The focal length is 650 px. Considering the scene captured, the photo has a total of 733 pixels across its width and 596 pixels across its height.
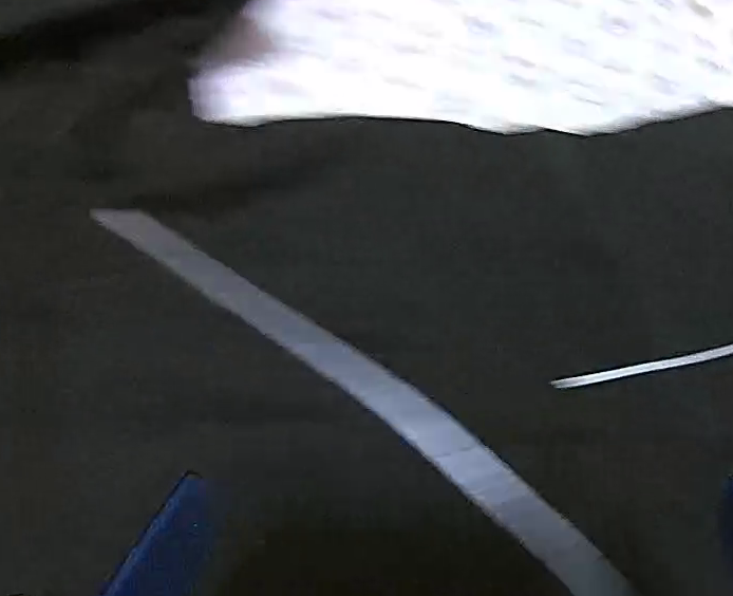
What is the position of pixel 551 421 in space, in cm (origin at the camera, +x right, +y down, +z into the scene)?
(6.4, 4.3, 21.9)

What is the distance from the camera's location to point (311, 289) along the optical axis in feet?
0.860

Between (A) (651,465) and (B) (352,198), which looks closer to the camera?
(A) (651,465)

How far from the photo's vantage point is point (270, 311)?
256 mm

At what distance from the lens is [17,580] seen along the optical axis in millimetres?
190

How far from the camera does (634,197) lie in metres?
0.278

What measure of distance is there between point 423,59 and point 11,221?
261 millimetres

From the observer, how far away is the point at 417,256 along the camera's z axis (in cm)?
26.7

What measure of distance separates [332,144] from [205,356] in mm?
120

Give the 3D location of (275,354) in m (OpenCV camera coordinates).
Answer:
(-0.035, 0.021, 0.246)

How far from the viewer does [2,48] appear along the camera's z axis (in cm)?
34.5

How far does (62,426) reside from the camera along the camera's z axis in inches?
8.90

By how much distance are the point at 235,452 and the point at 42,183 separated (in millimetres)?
178

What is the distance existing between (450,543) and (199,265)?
15.1cm

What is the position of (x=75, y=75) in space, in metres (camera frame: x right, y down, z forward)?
(-0.179, -0.129, 0.351)

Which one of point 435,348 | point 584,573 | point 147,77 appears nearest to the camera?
point 584,573

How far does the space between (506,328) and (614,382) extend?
0.149ft

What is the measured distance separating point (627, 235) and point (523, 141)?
7.1 centimetres

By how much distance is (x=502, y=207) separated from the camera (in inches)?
10.85

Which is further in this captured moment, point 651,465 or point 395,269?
point 395,269

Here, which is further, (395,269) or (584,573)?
(395,269)

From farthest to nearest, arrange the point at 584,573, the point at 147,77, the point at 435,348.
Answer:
the point at 147,77 → the point at 435,348 → the point at 584,573

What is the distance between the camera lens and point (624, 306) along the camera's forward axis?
0.244m
